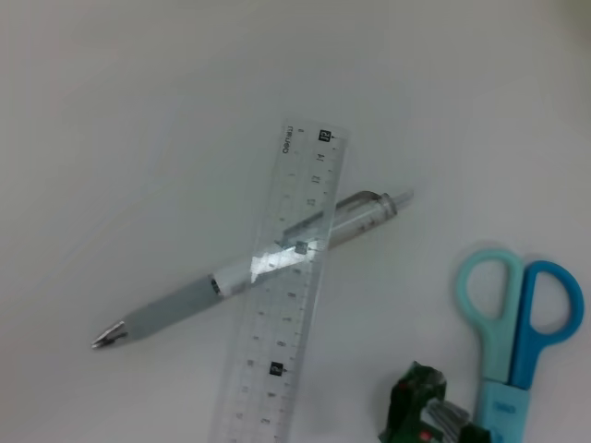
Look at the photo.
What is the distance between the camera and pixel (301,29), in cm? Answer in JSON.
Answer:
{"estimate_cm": 27.6}
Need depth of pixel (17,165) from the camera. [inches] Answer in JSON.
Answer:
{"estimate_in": 10.0}
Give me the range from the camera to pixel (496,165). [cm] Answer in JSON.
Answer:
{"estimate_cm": 25.1}
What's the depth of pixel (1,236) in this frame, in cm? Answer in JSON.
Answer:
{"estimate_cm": 24.4}
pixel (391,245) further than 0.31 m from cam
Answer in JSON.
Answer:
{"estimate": false}
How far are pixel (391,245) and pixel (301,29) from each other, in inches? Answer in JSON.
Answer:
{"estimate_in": 4.6}
